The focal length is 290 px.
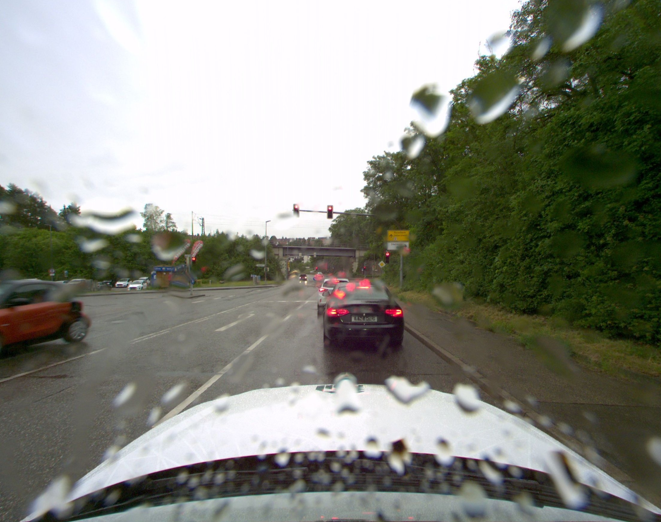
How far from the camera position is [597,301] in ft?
18.3

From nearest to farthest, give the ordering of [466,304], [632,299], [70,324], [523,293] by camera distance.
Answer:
1. [632,299]
2. [70,324]
3. [523,293]
4. [466,304]

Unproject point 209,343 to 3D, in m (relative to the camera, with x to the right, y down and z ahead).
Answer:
(-2.79, 1.90, 6.71)

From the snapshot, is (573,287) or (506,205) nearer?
(573,287)

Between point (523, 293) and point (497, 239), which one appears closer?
point (523, 293)

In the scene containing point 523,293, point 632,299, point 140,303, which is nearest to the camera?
point 632,299

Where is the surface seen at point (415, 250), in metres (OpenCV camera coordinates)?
(6.92, -0.77, 23.52)

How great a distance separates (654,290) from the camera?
455cm

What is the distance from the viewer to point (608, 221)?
532 cm

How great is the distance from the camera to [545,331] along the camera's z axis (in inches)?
251

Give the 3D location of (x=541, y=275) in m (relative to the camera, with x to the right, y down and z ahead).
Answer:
(5.40, 0.37, 7.29)

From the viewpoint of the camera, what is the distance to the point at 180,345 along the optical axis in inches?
255

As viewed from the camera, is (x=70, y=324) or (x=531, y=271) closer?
(x=70, y=324)

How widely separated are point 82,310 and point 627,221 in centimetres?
1176

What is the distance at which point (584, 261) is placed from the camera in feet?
19.5

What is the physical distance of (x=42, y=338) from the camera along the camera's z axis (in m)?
6.19

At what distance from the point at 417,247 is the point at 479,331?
17211 millimetres

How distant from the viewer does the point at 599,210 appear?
18.2ft

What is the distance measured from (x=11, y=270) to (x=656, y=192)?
7502 centimetres

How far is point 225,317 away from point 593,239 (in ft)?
36.0

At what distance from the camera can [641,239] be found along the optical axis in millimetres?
4890

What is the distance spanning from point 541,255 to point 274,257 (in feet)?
209

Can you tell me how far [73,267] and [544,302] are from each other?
2841 inches
